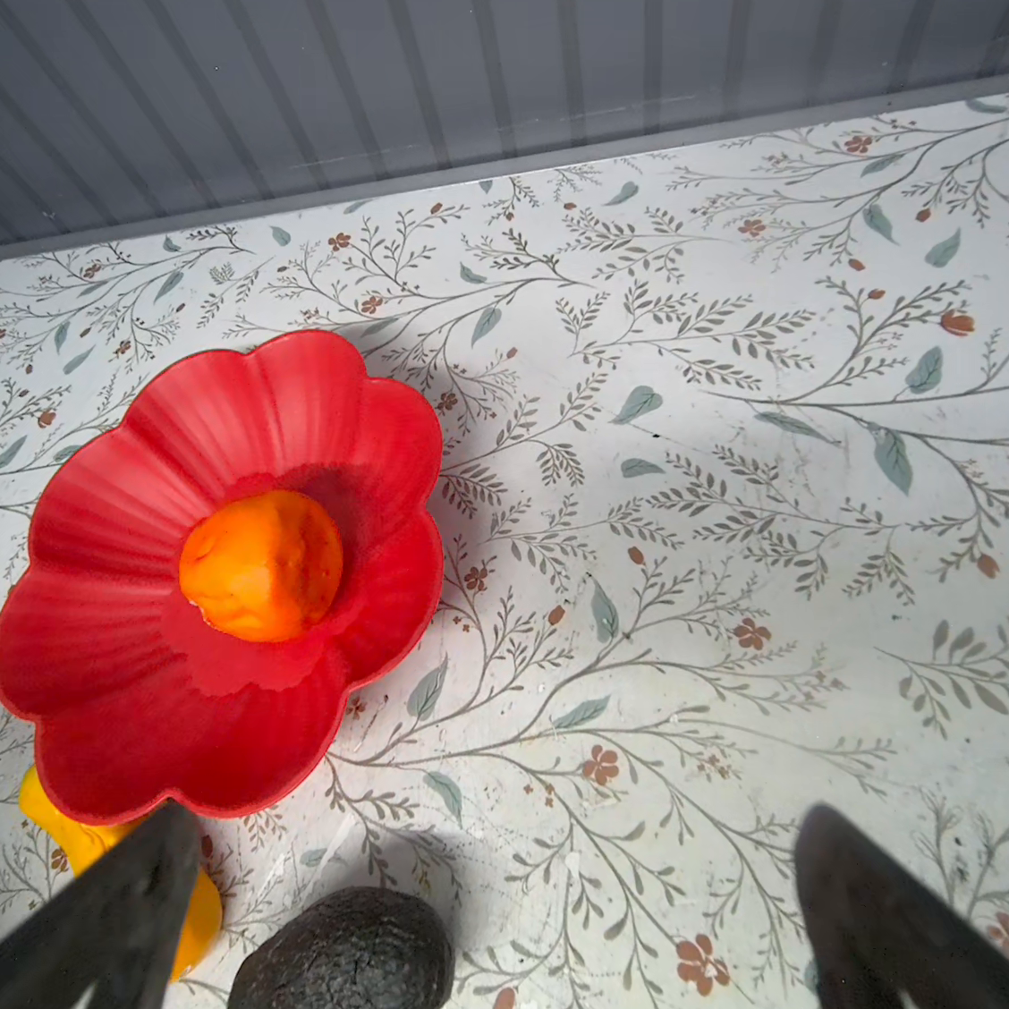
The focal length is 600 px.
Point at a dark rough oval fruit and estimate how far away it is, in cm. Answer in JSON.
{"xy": [345, 981], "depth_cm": 21.9}
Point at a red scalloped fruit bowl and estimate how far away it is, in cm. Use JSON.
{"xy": [166, 708], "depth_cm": 32.0}
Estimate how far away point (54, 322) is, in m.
0.507
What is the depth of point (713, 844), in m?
0.250
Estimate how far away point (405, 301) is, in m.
0.425
